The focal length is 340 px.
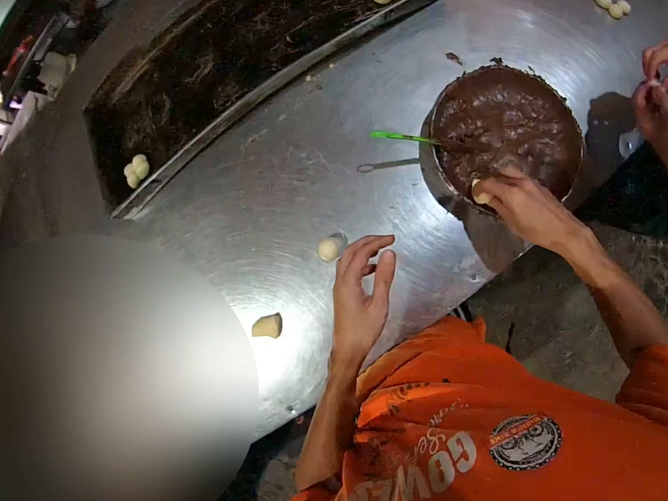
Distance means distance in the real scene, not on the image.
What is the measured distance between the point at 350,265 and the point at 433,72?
374 millimetres

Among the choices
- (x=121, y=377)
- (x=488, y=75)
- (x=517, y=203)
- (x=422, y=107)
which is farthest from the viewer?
(x=121, y=377)

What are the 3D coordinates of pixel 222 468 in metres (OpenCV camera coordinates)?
(-0.282, 0.504, 0.651)

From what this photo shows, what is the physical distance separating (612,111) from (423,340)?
55.1 cm

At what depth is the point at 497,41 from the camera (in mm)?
486

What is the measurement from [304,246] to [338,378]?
25.7 cm

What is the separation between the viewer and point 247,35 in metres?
0.58

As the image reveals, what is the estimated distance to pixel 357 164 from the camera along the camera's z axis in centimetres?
53.6

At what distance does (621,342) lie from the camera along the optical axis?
28.7cm

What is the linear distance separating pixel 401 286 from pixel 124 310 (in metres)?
0.60

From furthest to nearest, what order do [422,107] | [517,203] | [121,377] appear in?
1. [121,377]
2. [422,107]
3. [517,203]

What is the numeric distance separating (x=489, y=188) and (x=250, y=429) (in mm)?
627

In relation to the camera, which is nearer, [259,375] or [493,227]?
[493,227]

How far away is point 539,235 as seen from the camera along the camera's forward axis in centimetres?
34.7

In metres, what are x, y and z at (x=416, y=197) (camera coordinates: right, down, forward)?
(0.129, -0.084, 0.519)

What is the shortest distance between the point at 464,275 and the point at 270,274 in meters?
0.33

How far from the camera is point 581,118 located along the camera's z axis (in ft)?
1.44

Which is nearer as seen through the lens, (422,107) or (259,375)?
(422,107)

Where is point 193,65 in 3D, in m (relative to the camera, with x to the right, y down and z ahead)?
(-0.313, -0.390, 0.602)

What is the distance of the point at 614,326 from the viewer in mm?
296

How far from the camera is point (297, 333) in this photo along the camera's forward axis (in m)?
0.57

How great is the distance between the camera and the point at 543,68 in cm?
45.8
